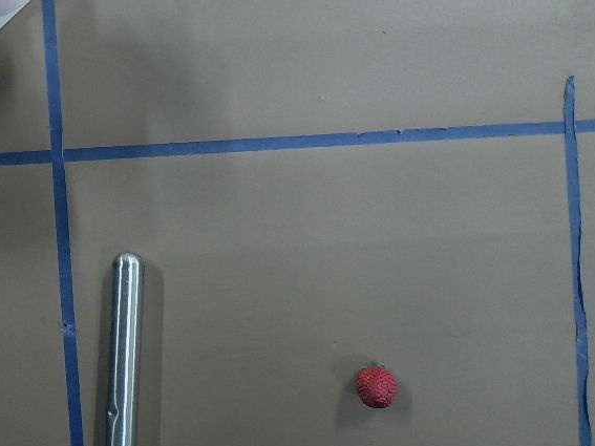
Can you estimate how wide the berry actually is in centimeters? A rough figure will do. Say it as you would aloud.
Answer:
three centimetres
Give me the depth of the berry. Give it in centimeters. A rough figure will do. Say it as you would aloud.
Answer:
thirty-six centimetres
